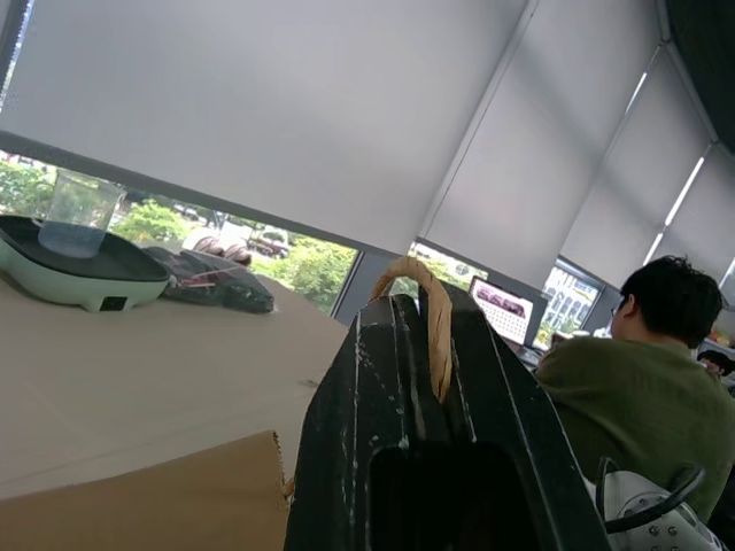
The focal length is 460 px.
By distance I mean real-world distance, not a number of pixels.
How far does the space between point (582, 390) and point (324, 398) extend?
40.55 inches

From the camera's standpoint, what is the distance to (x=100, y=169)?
2.500ft

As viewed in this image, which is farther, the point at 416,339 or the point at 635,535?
the point at 635,535

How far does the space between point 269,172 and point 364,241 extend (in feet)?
1.534

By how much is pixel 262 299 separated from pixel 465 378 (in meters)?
0.698

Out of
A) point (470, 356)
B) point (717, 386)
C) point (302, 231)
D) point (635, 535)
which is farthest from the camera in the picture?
point (302, 231)

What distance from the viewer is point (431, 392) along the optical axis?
6.3cm

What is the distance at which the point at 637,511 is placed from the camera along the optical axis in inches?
10.68

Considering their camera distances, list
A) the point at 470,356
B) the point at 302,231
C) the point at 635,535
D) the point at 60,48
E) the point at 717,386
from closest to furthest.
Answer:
the point at 470,356, the point at 635,535, the point at 60,48, the point at 717,386, the point at 302,231

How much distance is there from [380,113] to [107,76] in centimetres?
71.2

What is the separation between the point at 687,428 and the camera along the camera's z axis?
0.906m

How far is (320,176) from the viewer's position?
1.179 m

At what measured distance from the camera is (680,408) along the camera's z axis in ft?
3.009

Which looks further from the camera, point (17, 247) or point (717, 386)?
point (717, 386)

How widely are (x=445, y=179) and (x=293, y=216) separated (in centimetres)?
70.4

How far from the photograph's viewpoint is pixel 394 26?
3.801 ft

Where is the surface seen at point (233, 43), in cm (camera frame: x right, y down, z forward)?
(-25.6, -44.0, 85.6)

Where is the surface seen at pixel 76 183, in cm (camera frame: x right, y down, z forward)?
(-34.7, -10.9, 53.5)

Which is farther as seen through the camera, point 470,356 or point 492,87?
point 492,87

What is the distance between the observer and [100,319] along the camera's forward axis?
509 mm

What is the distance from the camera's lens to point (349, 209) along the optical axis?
1318mm

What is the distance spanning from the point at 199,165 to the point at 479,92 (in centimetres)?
108.0

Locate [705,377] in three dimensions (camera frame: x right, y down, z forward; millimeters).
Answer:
(717, 219, 955)
